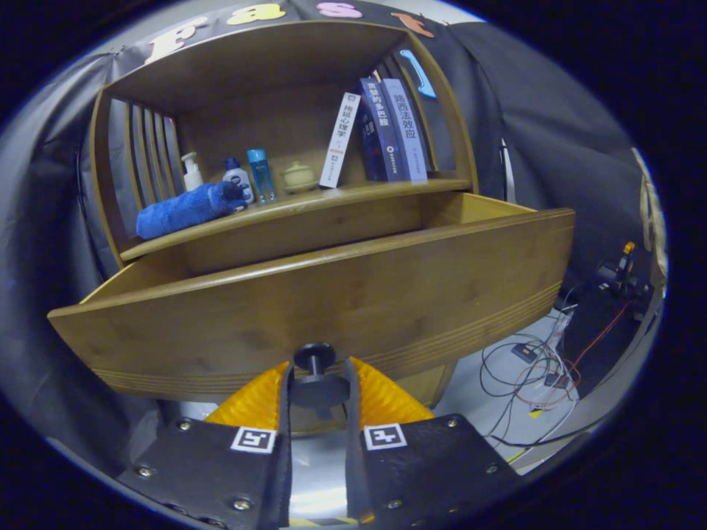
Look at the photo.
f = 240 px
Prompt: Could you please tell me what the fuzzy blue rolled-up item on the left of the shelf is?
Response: A rolled towel

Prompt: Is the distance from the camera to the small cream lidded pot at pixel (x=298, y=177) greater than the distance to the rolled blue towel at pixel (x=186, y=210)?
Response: Yes

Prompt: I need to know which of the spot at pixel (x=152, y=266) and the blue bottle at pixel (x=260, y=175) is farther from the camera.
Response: The blue bottle at pixel (x=260, y=175)

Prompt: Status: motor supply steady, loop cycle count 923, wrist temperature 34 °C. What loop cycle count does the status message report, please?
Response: The reported loop cycle count is 923.

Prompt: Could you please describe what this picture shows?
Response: A gripper is at the knob of an open wooden drawer, beneath a shelf holding books, bottles and other small items.

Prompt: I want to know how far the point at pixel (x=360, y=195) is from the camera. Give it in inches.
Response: 11.2 in

